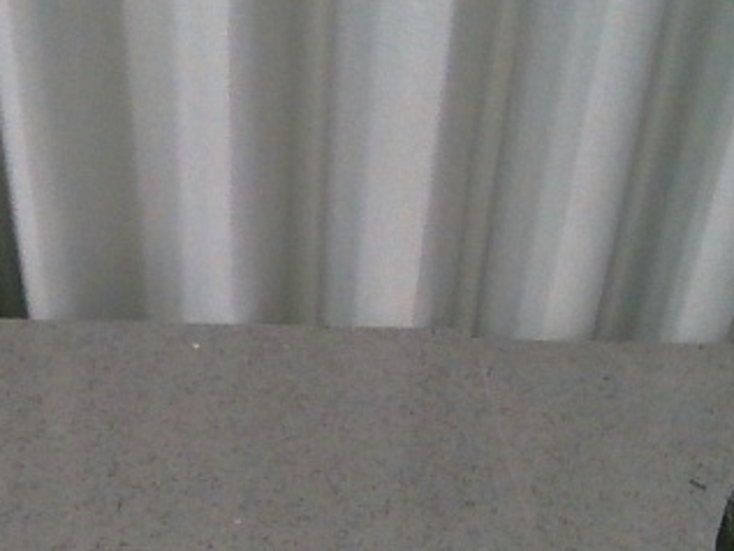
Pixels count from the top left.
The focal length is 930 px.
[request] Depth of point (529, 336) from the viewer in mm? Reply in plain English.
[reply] The depth is 710 mm.
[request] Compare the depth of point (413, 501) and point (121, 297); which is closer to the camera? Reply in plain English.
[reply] That's point (413, 501).
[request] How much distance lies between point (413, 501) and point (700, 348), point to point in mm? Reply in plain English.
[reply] About 272 mm apart.
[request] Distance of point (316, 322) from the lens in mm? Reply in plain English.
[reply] It's roughly 727 mm from the lens.
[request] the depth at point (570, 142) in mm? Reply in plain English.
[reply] Depth: 633 mm.
